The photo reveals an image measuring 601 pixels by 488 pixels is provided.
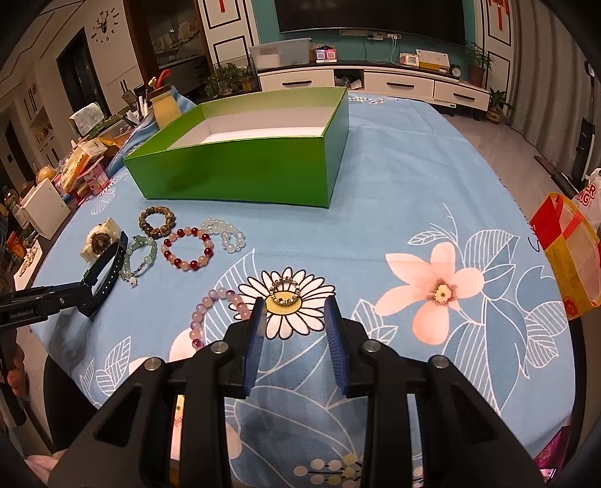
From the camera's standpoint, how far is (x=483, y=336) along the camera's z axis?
0.115m

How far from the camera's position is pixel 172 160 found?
217 millimetres

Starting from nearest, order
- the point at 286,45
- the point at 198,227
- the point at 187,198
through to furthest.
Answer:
the point at 198,227, the point at 187,198, the point at 286,45

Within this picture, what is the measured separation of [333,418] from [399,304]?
0.291 feet

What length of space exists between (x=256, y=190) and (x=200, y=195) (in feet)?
0.253

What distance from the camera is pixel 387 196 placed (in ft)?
0.723

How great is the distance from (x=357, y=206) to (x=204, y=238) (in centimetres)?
15.0

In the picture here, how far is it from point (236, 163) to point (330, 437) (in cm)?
22.7

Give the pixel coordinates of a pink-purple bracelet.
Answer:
(216, 312)

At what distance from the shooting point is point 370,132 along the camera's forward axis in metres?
0.323

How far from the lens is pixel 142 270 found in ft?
0.654

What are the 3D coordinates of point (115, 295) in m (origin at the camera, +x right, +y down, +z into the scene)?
(-0.191, 0.054, 0.182)

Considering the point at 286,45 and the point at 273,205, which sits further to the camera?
the point at 286,45

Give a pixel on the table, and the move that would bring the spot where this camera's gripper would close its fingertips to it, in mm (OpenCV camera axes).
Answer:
(413, 169), offset (142, -128, 118)

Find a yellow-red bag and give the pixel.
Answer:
(571, 255)

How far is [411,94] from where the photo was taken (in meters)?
1.422

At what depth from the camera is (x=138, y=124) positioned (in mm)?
456

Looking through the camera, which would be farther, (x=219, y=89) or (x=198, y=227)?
(x=219, y=89)

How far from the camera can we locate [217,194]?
243mm

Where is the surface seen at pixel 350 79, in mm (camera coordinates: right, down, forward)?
(442, -1363, 1513)

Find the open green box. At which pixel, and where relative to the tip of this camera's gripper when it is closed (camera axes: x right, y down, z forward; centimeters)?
(244,150), offset (-4.7, -11.9, 5.9)

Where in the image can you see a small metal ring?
[284, 292]
